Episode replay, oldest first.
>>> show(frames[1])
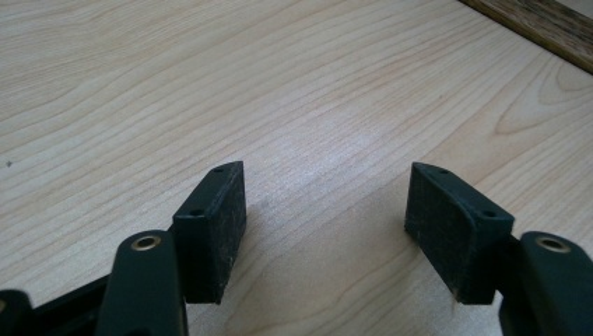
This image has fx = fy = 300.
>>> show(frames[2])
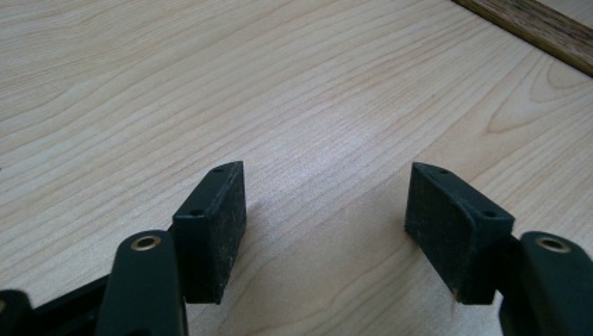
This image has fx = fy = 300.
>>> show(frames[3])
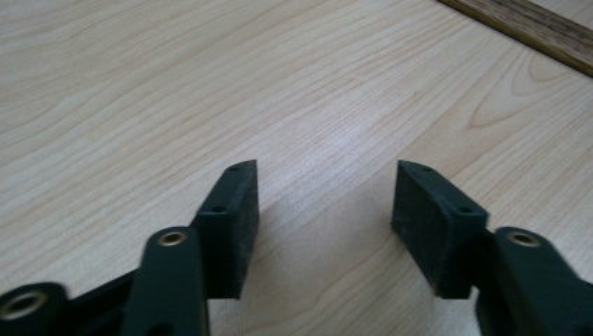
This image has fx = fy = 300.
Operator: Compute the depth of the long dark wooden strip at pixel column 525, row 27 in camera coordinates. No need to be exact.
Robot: Approx. 21 centimeters
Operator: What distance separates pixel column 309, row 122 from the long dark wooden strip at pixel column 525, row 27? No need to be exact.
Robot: Approx. 17 centimeters
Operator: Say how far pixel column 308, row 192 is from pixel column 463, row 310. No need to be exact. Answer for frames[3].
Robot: Approx. 8 centimeters
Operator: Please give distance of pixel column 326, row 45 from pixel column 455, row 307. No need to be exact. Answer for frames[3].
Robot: Approx. 17 centimeters
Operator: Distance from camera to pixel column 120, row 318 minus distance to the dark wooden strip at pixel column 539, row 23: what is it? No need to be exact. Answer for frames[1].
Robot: Approx. -17 centimeters
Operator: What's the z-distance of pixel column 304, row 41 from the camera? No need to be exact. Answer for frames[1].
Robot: Approx. 21 centimeters
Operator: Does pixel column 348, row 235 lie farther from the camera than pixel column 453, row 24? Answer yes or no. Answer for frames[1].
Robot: No
